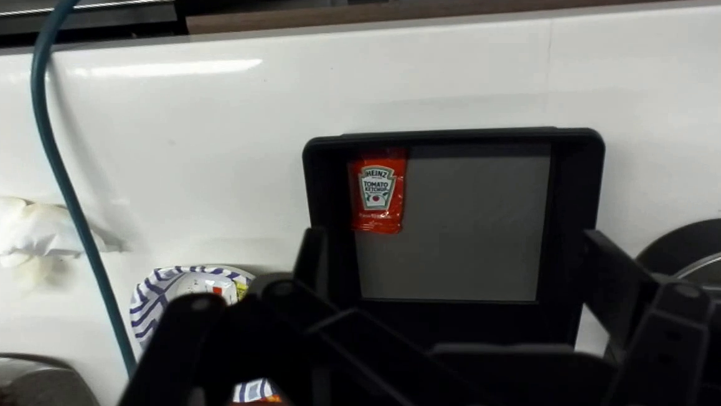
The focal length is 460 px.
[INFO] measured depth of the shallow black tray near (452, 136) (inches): 10.2
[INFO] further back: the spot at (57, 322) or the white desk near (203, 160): spot at (57, 322)
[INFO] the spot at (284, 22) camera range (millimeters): 333
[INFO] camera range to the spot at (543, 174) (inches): 12.2
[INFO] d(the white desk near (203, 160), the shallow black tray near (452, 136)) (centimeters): 19.0
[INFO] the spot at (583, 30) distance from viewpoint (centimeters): 26.9
